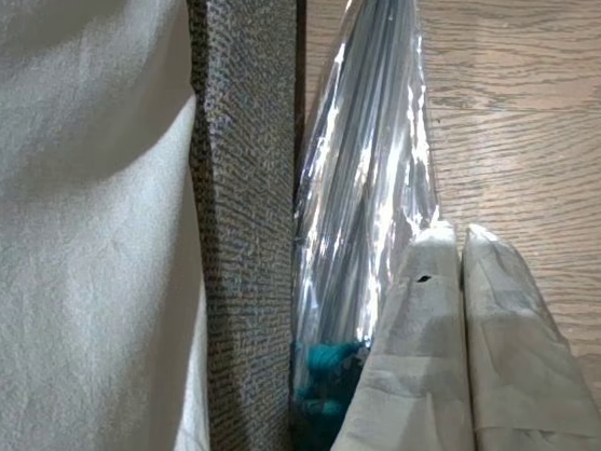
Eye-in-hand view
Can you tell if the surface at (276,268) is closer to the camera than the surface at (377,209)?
Yes.
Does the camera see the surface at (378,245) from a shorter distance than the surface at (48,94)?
No.
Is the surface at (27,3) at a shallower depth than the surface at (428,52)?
Yes.
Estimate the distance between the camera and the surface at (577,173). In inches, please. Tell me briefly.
Looks like 22.2 in.
